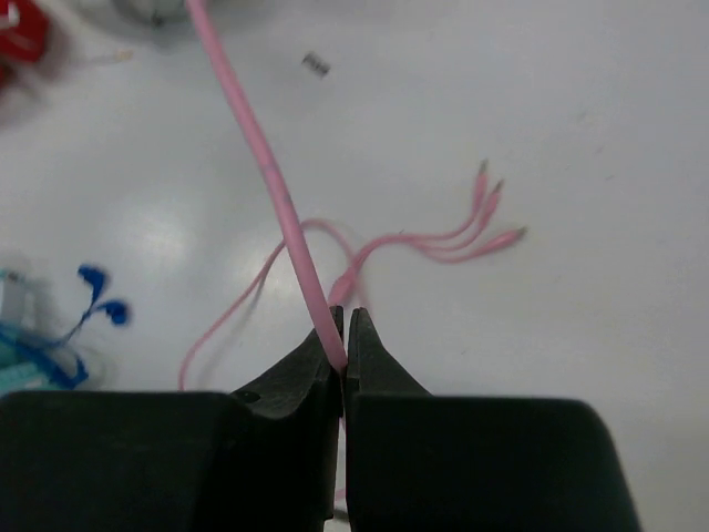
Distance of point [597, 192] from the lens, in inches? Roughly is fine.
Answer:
16 inches.
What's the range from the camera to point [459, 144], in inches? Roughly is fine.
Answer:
16 inches.
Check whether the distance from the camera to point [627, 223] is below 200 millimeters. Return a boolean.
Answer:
False
